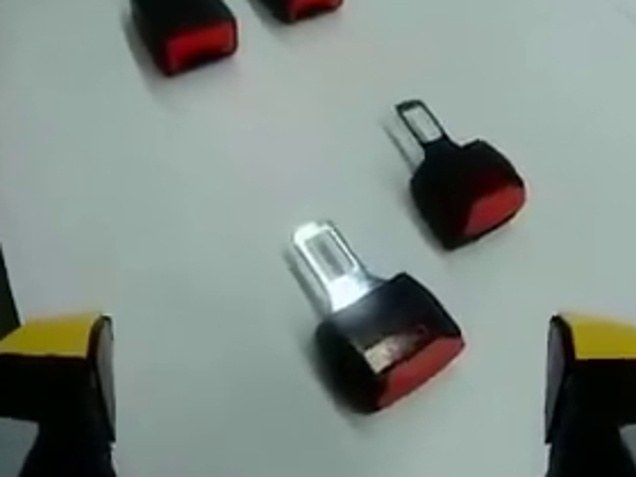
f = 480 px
From where this photo was taken, how far away is the spot at pixel (509, 67)? A rough figure will do.
=> about 0.36 metres
Distance of the spot at pixel (385, 412) from the lens? A rough figure will do.
=> about 0.21 metres
Give me the range from the camera to the spot at pixel (223, 191). A rough figure will do.
=> about 0.25 metres
What is the depth value of the spot at pixel (539, 23)? A rough figure will do.
=> about 0.40 metres
Let me know the depth of the spot at pixel (534, 60). A rough figure will do.
=> about 0.37 metres
Tell me the distance from the viewpoint to the spot at pixel (232, 428). A rough figure will do.
=> about 0.20 metres
